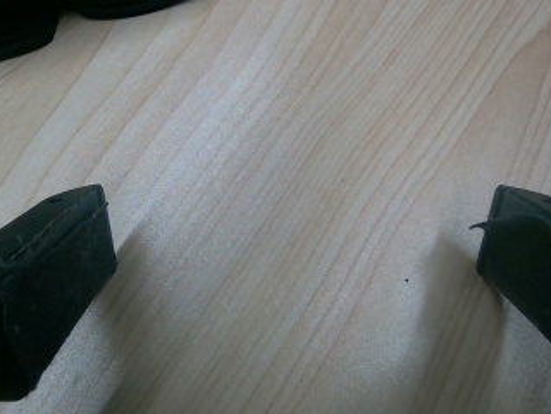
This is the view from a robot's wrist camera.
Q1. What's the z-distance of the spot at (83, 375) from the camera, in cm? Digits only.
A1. 8.3

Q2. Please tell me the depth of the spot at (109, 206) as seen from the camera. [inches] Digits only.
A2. 3.9

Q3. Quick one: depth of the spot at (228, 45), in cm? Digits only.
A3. 12.3

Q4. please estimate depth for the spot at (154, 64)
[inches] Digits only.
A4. 4.7

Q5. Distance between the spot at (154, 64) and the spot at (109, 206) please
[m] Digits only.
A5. 0.049

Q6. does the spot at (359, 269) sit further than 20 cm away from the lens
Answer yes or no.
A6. no

